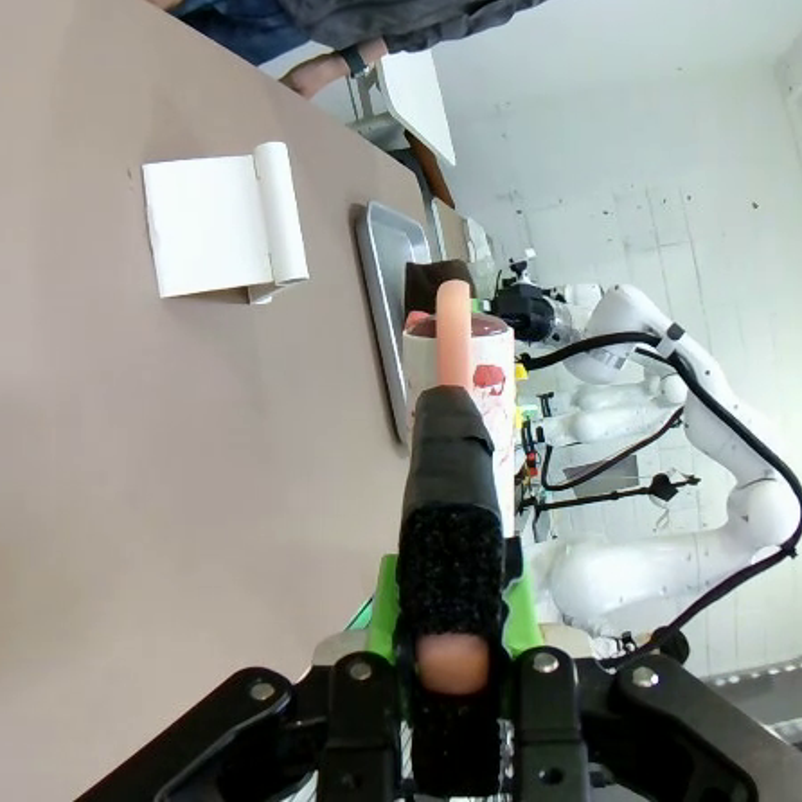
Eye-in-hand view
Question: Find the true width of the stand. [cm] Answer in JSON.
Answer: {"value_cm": 11.1}

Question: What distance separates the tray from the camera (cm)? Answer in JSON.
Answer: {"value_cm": 84.6}

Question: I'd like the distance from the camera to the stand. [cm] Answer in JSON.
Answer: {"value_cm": 46.1}

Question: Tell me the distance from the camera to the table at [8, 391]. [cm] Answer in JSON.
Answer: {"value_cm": 30.4}

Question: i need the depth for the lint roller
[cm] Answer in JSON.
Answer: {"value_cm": 46.9}

